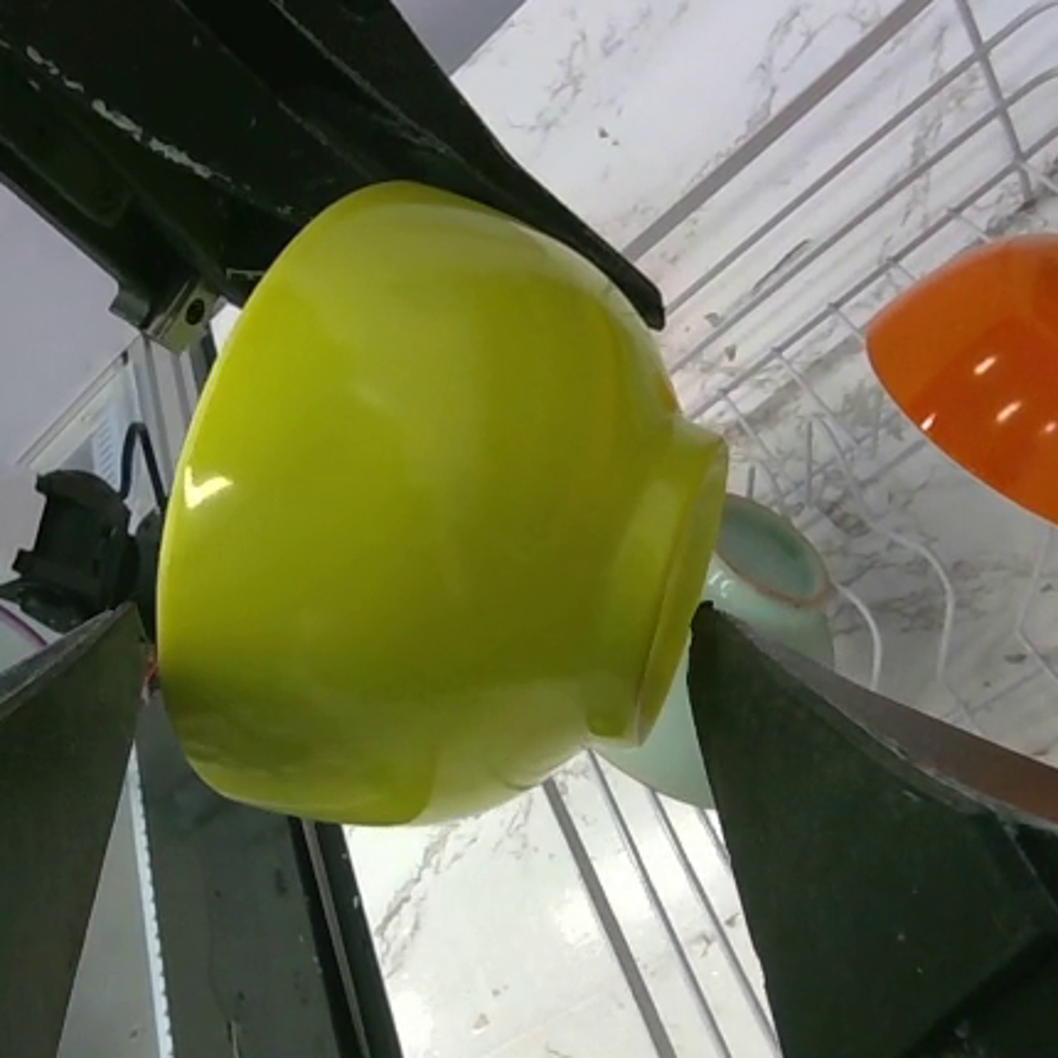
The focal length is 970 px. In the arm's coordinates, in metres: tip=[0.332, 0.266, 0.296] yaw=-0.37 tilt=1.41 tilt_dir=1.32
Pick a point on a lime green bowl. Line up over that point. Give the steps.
Lime green bowl: at (444, 513)
Spot straight below the gripper: (413, 636)
Error right in the picture ≈ 0.020 m
Error up in the picture ≈ 0.006 m
Picture right, in the arm's axes = (cos(yaw), sin(yaw)) = (cos(-0.37), sin(-0.37)) = (0.932, -0.362)
Picture up, in the arm's axes = (-sin(yaw), cos(yaw)) = (0.362, 0.932)
Move = error right × picture right + error up × picture up = 0.020 × (0.932, -0.362) + 0.006 × (0.362, 0.932) = (0.021, -0.002) m
Goal = tip + move = (0.332, 0.266) + (0.021, -0.002) = (0.353, 0.264) m
Length of the move = √(0.021² + (-0.002)²) = 0.021 m
Lined up to begin with (within 0.02 m)? 0.021 ≥ 0.02, so no
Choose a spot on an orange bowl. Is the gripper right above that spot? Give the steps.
Orange bowl: at (1051, 362)
Spot straight below the gripper: (413, 636)
Error right in the picture ≈ 0.098 m
Error up in the picture ≈ 0.109 m
Picture right, in the arm's axes = (cos(yaw), sin(yaw)) = (cos(-0.37), sin(-0.37)) = (0.932, -0.362)
Picture up, in the arm's axes = (-sin(yaw), cos(yaw)) = (0.362, 0.932)
Move = error right × picture right + error up × picture up = 0.098 × (0.932, -0.362) + 0.109 × (0.362, 0.932) = (0.131, 0.066) m
Goal = tip + move = (0.332, 0.266) + (0.131, 0.066) = (0.463, 0.332) m
Length of the move = √(0.131² + 0.066²) = 0.147 m
Lined up (within 0.02 m)? 0.147 ≥ 0.02, so no
